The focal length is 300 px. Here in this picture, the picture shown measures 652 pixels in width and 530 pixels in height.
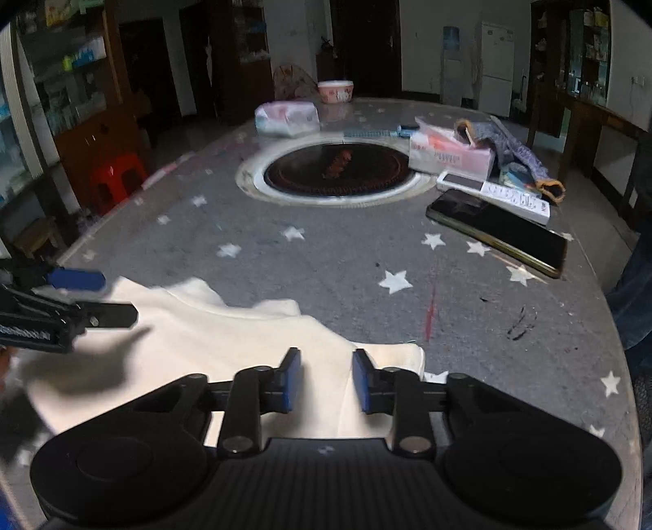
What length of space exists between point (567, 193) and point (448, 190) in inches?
88.95

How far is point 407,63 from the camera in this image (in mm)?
3508

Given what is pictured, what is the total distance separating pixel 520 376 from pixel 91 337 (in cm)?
33.9

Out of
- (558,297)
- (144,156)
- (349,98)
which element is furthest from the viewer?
(144,156)

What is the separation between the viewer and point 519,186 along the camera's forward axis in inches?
13.05

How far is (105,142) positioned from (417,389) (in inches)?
91.12

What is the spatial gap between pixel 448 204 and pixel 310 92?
376.3 centimetres

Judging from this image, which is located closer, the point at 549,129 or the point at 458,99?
the point at 549,129

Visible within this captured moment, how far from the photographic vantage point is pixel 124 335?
0.202 m

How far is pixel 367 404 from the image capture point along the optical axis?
9.4cm

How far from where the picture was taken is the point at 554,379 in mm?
162

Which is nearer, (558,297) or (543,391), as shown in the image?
(543,391)

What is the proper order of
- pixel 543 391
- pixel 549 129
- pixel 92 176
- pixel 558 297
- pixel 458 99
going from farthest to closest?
1. pixel 458 99
2. pixel 549 129
3. pixel 92 176
4. pixel 558 297
5. pixel 543 391

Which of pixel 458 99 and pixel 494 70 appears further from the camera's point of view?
pixel 458 99

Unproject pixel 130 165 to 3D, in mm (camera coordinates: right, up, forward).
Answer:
(-1235, 739, 1522)

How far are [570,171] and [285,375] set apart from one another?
3.187 m

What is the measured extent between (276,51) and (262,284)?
4.306m

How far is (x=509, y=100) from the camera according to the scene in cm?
305.6

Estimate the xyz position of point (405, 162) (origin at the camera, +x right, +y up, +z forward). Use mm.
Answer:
(125, 186, 434)

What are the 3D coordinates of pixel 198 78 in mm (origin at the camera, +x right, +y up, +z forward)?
(-1891, 3037, 3464)

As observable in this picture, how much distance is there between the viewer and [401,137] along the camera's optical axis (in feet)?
1.717

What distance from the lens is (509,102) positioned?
121.01 inches

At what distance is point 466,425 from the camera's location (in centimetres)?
6.2
